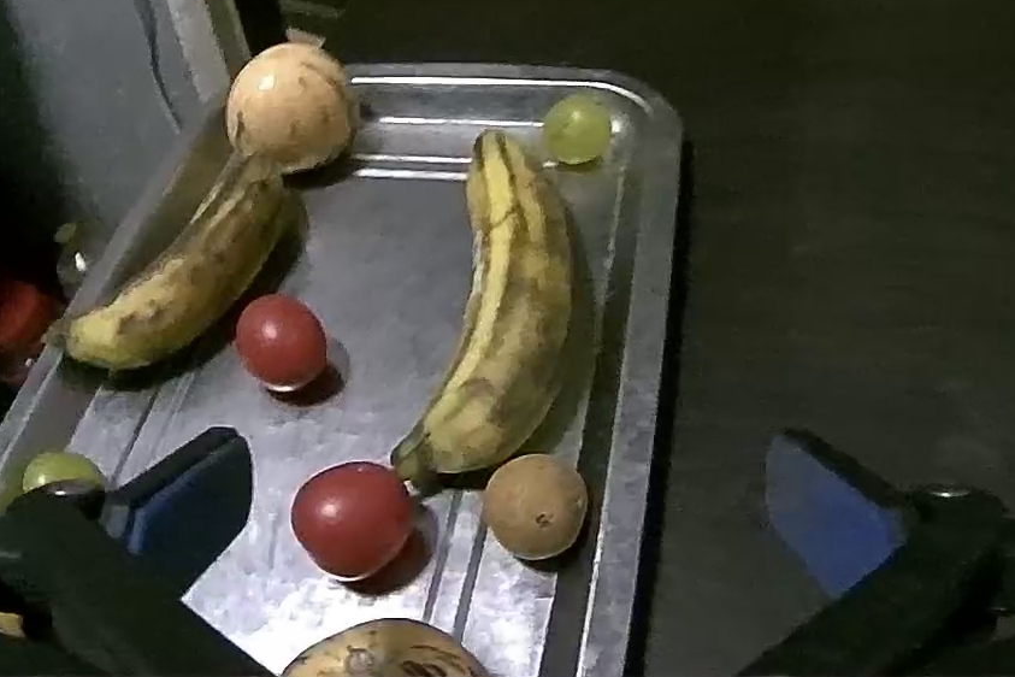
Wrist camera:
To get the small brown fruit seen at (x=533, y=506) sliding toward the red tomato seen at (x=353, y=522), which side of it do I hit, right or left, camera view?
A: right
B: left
A: right
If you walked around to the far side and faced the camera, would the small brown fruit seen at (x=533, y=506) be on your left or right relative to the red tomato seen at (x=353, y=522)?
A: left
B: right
A: left
